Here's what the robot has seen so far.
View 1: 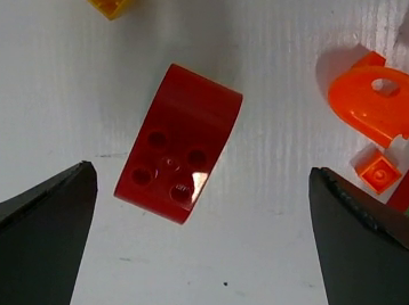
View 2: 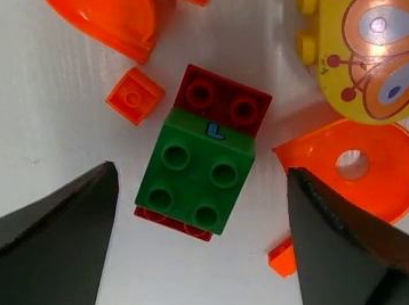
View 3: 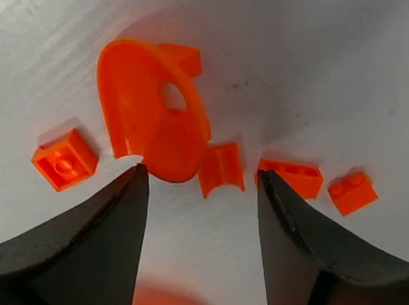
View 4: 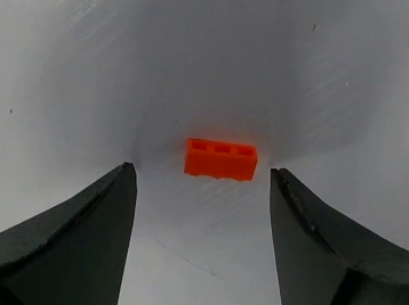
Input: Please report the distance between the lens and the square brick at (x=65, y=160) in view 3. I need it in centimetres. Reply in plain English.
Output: That's 15.4 centimeters.
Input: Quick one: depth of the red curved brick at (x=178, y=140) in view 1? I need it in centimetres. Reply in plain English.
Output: The red curved brick at (x=178, y=140) in view 1 sits about 16.8 centimeters away.
